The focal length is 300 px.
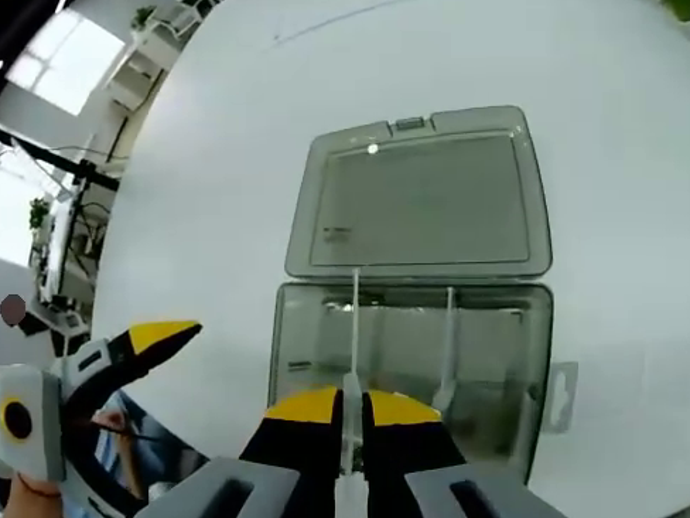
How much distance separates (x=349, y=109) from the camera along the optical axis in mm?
259

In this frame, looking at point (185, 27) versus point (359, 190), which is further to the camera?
point (185, 27)

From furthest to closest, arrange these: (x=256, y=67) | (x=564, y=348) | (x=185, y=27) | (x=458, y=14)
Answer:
(x=185, y=27) > (x=256, y=67) > (x=458, y=14) > (x=564, y=348)

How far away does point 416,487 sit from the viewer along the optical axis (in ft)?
0.175

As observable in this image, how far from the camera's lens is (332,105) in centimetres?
27.2

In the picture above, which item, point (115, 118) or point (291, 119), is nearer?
point (291, 119)

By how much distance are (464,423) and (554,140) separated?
0.672ft

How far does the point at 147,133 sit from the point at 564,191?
77.4cm

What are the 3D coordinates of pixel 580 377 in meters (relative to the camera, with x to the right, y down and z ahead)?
(0.142, 0.072, 0.129)

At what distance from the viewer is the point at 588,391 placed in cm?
12.4

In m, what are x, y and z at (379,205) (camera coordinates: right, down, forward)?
(0.023, -0.035, 0.194)

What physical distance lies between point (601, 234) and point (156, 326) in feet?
0.939

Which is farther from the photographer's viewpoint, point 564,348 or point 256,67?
point 256,67

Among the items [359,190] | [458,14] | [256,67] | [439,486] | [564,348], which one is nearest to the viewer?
[439,486]

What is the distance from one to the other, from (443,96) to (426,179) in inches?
3.75

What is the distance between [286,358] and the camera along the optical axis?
0.186m

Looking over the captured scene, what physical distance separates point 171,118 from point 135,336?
531mm

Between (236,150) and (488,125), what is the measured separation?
0.281 metres

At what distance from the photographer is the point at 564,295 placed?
147 millimetres

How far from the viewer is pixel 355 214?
0.199 metres

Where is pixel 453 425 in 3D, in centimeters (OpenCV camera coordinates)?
(6.7, 10.5, 15.9)

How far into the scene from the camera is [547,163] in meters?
0.166

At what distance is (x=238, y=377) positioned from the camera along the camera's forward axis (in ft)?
0.814
